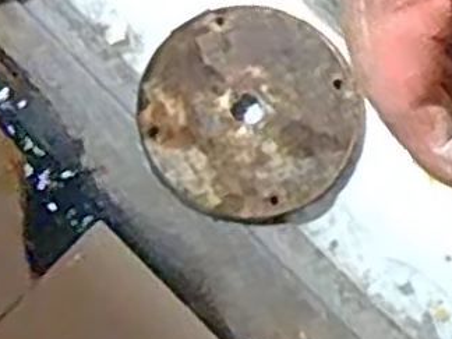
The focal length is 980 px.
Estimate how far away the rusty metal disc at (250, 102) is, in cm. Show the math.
Opposite edges: (136, 115), (365, 115)
Real span ≈ 13.0 cm
Span in pixels = 365 - 136 = 229 px
Distance from the camera = focal length · real span / span in pixels = 980 · 13.0 / 229 = 55.6 cm
